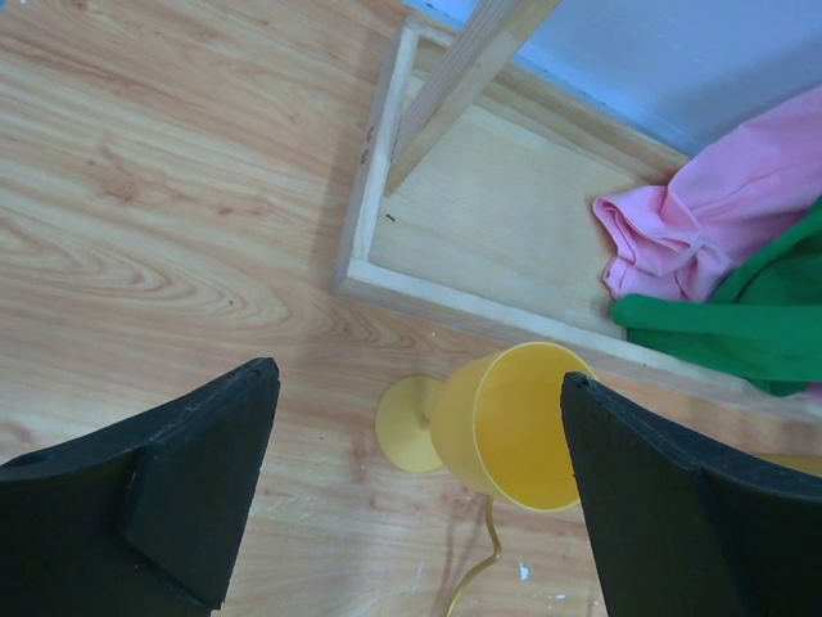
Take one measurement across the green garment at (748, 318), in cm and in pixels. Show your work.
True size ≈ 12.3 cm
Opposite edges: (727, 277), (787, 395)
Apparent size = √((787 − 727)² + (395 − 277)²) = 132 px
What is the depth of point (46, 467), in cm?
6.7
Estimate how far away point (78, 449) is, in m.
0.080
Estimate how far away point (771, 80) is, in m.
0.512
